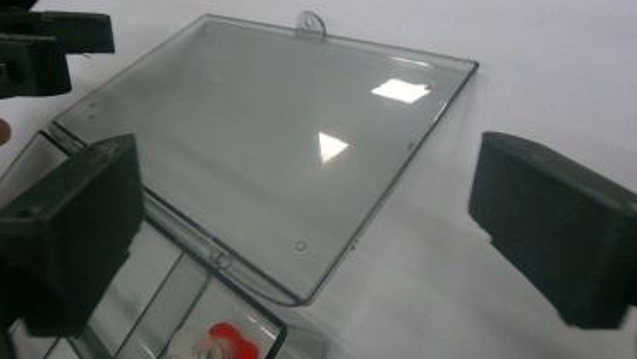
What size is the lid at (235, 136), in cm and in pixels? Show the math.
Real span: about 14.5 cm
Edge pixels: (169, 232), (318, 18)
Span in pixels = sqrt((318 - 169)^2 + (232 - 18)^2) = 261 px
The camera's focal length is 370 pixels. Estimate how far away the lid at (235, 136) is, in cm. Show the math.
Distance = focal length * real span / span in pixels = 370 * 14.5 / 261 = 20.6 cm
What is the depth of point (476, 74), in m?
0.160
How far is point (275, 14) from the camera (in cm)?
23.6
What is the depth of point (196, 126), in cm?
21.9
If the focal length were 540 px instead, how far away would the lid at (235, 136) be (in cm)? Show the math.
Distance = focal length * real span / span in pixels = 540 * 14.5 / 261 = 30.0 cm
